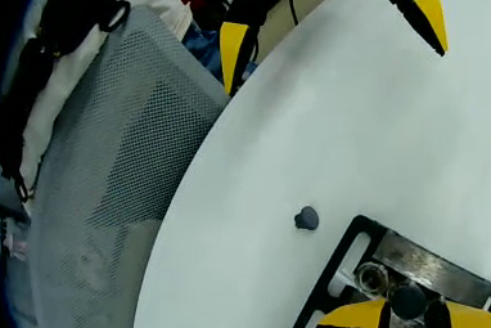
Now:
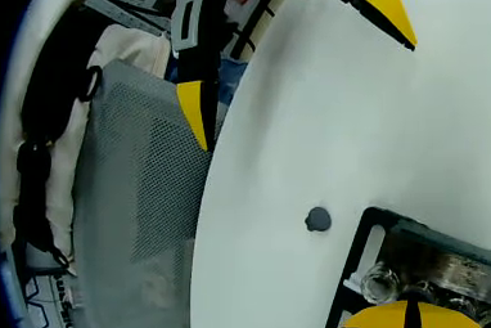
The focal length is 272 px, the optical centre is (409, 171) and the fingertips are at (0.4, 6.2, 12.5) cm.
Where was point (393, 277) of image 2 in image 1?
[386, 275]
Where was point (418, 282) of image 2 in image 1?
[405, 282]
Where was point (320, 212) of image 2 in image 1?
[311, 212]
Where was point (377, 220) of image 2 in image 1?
[364, 228]
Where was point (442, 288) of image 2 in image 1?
[428, 289]
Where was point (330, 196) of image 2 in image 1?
[321, 199]
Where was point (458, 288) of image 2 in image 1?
[441, 290]
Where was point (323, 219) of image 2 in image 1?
[313, 219]
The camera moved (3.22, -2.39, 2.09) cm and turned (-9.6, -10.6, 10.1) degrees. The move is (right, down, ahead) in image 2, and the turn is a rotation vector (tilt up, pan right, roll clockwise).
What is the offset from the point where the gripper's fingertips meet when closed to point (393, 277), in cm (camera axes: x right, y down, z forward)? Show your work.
In image 1: (386, 275)
Lens distortion: small
Without the rotation = (386, 275) rotated by (9.6, 10.6, -10.1) degrees = (450, 224)
Shift in x = 450 − 393 = 57 px
Pixels from centre = 450 − 409 = 41 px
Depth = (focal length × move right − pixels from centre × move ahead) / shift = (272 × 3.22 − 41 × 2.09) / 57 = (875.84 − 85.69) / 57 = 790.15 / 57 = 13.9 cm
Right of the camera ≈ -0.8 cm
Down from the camera ≈ 5.7 cm
From the fingertips = (right, down, depth) − fingertips = (-0.8, 5.7, 13.9) − (0.4, 6.2, 12.5) = (-1.2, -0.5, 1.4) cm
Between the fingers? maybe
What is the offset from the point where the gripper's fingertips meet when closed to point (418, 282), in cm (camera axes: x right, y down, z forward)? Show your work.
In image 1: (405, 282)
Lens distortion: small
Without the rotation = (405, 282) rotated by (9.6, 10.6, -10.1) degrees = (470, 228)
Shift in y = 228 − 282 = -54 px
Pixels from centre = 228 − 171 = 57 px
Depth = (focal length × move down − pixels from centre × move ahead) / shift = (272 × (-2.39) − 57 × 2.09) / (-54) = (-650.08 − 119.13) / (-54) = -769.21 / (-54) = 14.2 cm
Right of the camera ≈ 0.5 cm
Down from the camera ≈ 6.1 cm
From the fingertips = (right, down, depth) − fingertips = (0.5, 6.1, 14.2) − (0.4, 6.2, 12.5) = (0.1, -0.1, 1.7) cm
Between the fingers? no
